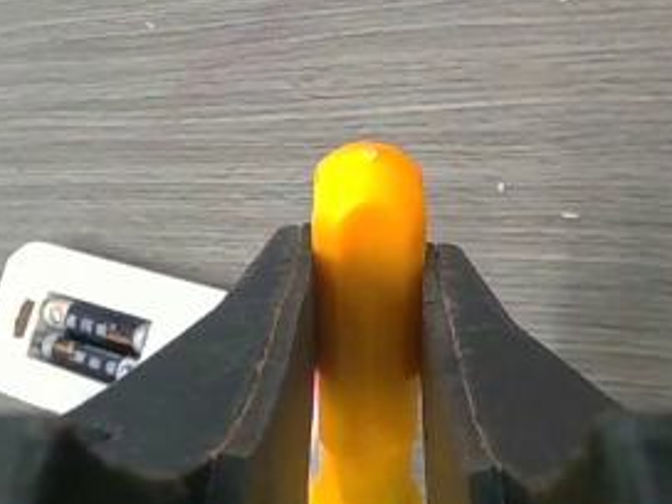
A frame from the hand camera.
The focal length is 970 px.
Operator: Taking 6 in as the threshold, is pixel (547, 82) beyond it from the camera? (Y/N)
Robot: Y
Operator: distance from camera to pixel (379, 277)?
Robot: 5.2 in
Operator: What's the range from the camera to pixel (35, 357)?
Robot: 12.1 in
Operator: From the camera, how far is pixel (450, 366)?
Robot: 3.7 in
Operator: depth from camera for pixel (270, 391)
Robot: 3.5 in
